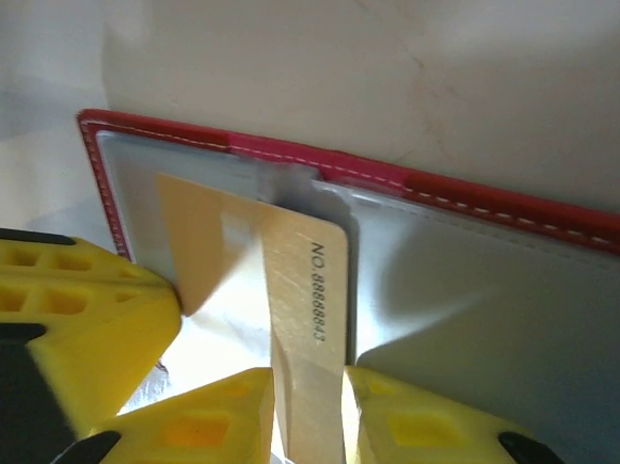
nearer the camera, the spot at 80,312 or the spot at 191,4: the spot at 191,4
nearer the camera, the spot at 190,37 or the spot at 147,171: the spot at 190,37
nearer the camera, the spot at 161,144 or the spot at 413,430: the spot at 413,430
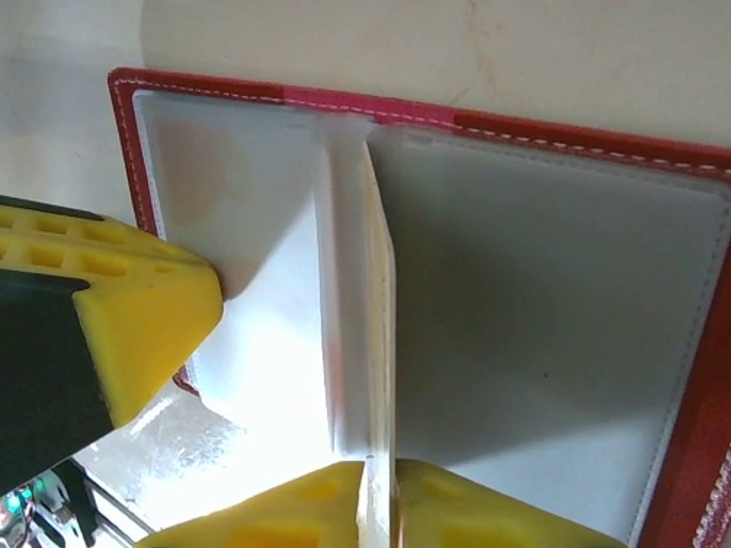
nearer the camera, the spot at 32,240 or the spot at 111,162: the spot at 32,240
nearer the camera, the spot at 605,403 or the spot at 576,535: the spot at 576,535
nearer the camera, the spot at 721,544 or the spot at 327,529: the spot at 327,529
